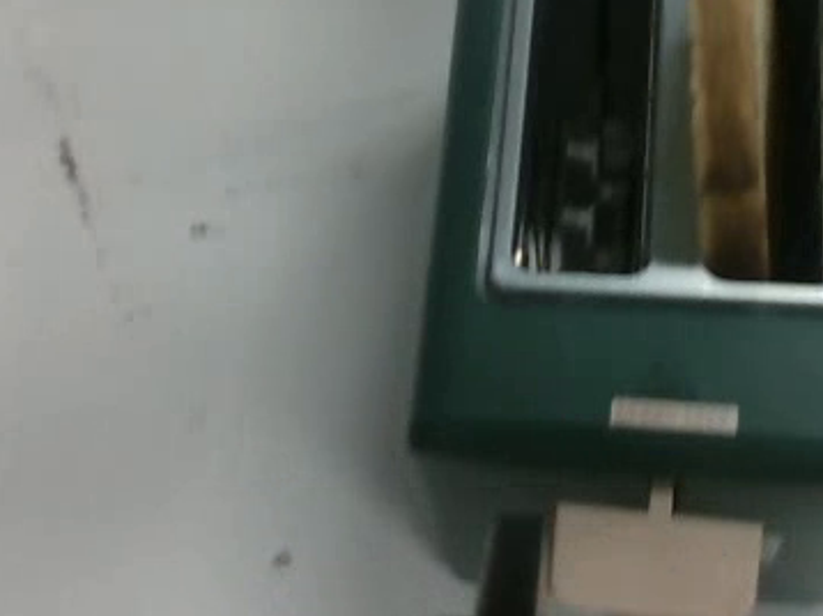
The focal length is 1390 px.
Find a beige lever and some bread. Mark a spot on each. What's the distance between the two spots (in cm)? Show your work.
Beige lever: at (654, 568), depth ~ 33.0 cm
Bread: at (732, 63), depth ~ 31.4 cm
Difference across the image ~ 11.9 cm
Depth difference = 33.0 - 31.4 = 1.6 cm
Distance = sqrt(difference across the image**2 + depth difference**2) = sqrt(11.9**2 + 1.6**2) = 12.0 cm
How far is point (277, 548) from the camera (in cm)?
48.0
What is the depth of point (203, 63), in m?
0.562
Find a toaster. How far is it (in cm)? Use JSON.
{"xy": [667, 373], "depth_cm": 33.5}
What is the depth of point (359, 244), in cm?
52.9
